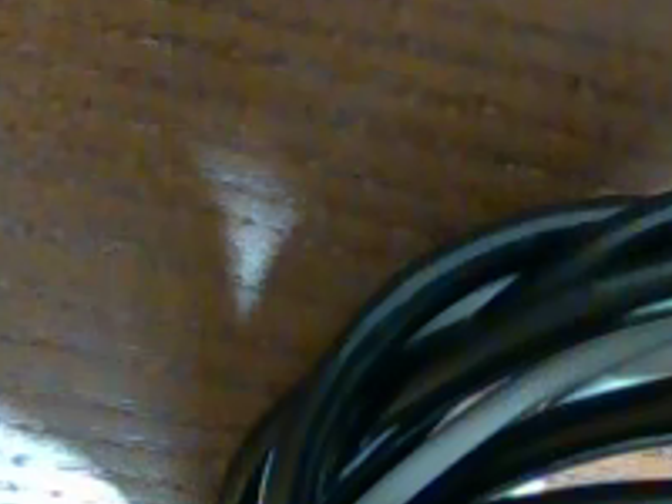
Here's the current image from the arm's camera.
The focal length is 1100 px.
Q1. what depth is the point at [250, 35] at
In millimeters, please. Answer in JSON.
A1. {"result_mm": 81}

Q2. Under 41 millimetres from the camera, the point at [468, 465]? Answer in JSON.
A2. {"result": false}

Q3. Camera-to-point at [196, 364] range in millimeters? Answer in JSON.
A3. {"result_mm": 93}

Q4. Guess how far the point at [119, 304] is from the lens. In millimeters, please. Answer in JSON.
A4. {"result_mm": 89}

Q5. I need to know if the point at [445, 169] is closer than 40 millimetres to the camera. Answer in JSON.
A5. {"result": false}

